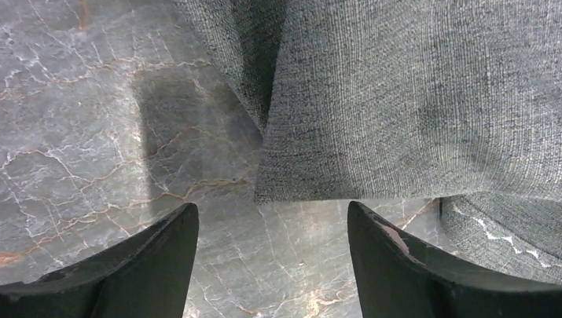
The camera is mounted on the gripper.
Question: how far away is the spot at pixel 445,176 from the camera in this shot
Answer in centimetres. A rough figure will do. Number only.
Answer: 14

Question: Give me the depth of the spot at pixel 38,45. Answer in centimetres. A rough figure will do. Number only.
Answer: 13

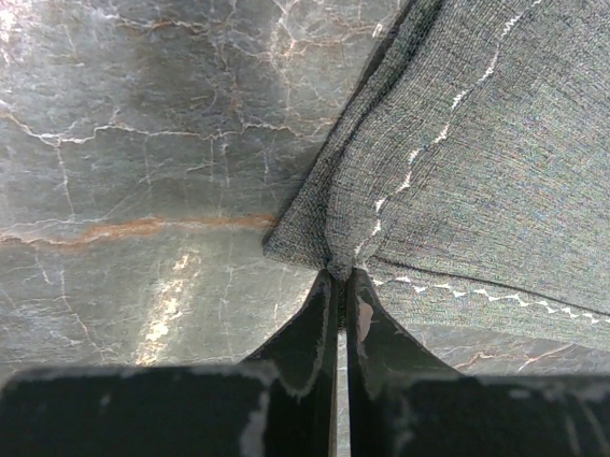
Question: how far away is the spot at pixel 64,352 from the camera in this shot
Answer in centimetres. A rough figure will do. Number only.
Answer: 16

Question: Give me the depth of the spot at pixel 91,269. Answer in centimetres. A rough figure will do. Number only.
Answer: 14

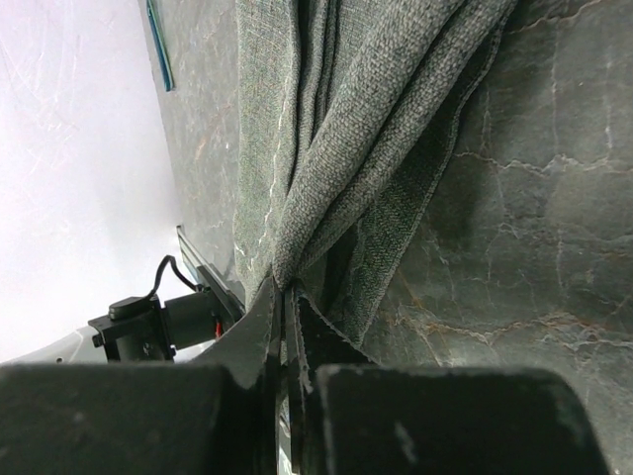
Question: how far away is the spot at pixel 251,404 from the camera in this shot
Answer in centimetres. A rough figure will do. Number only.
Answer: 4

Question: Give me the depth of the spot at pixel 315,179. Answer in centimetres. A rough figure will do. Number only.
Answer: 13

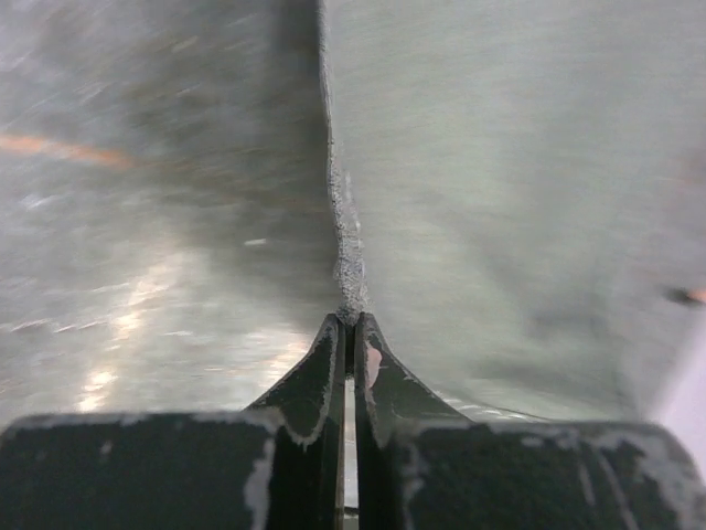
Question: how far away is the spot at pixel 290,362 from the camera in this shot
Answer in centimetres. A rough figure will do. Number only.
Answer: 32

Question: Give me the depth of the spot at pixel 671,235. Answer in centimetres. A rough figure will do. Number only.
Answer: 59

